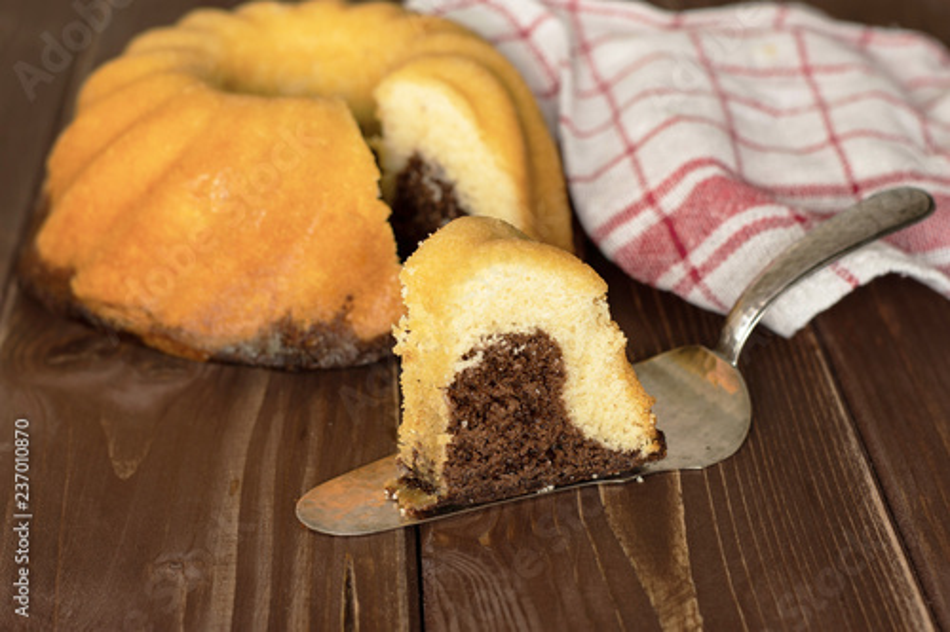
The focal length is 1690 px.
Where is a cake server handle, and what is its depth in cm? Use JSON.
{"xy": [819, 257], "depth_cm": 55.6}
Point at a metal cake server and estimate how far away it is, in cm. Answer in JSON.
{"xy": [667, 376], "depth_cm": 55.0}
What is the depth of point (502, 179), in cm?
57.2
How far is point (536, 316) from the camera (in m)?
0.495
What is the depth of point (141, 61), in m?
0.606
